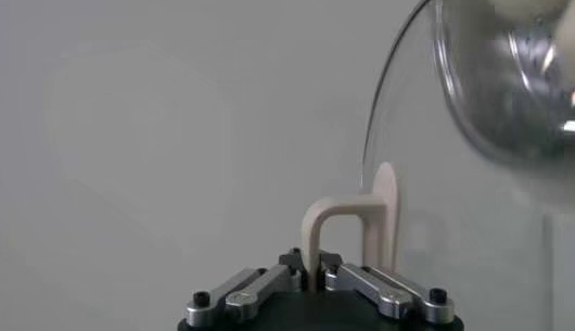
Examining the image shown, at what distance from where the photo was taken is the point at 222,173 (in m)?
0.553

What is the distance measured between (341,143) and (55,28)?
1.576ft

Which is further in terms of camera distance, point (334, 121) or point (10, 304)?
point (10, 304)

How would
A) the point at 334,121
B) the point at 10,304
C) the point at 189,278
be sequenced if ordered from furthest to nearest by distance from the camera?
the point at 10,304 → the point at 189,278 → the point at 334,121

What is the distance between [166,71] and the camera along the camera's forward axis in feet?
1.800

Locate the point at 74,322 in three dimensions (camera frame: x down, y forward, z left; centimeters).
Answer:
(27.3, 61.0, 37.1)

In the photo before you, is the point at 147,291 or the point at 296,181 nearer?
the point at 296,181

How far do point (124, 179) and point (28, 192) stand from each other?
174 millimetres

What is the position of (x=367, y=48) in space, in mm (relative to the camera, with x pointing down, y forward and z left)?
(-169, 517, -115)

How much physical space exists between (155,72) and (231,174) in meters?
0.195

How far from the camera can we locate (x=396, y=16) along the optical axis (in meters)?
0.511

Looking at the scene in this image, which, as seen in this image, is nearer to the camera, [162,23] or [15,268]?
[162,23]

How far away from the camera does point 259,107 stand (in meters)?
0.538

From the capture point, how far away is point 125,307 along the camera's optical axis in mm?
596

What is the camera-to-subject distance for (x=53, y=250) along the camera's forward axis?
601 mm

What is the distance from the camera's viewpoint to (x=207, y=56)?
0.538 m

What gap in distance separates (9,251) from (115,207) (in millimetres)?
215

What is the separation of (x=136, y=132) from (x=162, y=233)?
16.6cm

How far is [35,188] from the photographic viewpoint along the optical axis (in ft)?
1.954

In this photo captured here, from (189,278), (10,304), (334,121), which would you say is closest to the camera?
(334,121)

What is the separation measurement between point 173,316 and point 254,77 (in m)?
0.409

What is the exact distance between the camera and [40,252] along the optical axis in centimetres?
60.4

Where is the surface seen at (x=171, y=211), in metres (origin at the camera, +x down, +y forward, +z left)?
(0.073, 0.571, 0.186)
